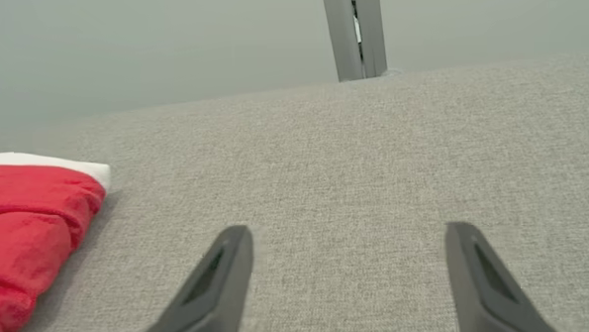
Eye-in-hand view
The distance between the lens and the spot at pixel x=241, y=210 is 272 mm.
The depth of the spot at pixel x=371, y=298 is 202 mm.
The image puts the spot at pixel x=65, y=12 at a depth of 724 mm.
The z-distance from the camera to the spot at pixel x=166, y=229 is 273 mm.
